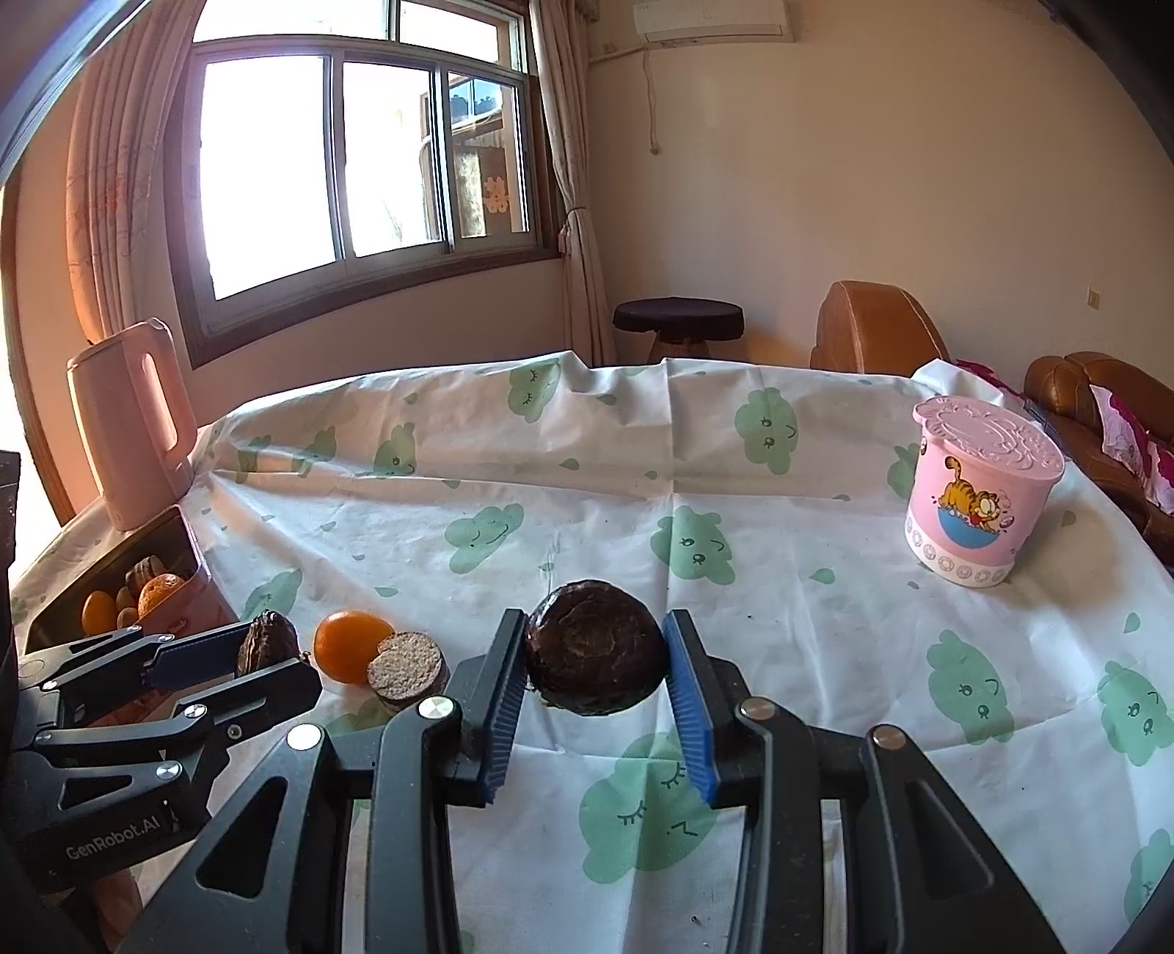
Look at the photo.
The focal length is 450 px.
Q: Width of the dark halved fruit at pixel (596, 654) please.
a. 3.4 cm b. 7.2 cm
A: a
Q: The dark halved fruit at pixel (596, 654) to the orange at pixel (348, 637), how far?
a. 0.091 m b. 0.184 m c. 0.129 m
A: c
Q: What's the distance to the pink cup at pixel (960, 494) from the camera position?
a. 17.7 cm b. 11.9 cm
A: a
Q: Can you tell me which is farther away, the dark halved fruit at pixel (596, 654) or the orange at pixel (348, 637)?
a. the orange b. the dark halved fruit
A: a
